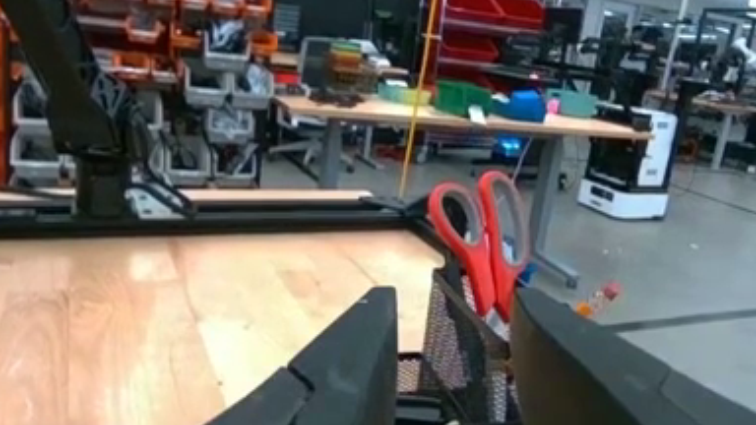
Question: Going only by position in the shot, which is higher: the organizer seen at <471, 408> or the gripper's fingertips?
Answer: the gripper's fingertips

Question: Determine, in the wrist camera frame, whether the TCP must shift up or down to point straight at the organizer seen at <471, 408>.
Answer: down

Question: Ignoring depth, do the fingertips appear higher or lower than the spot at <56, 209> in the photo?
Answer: lower

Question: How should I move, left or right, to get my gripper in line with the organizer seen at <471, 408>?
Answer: right

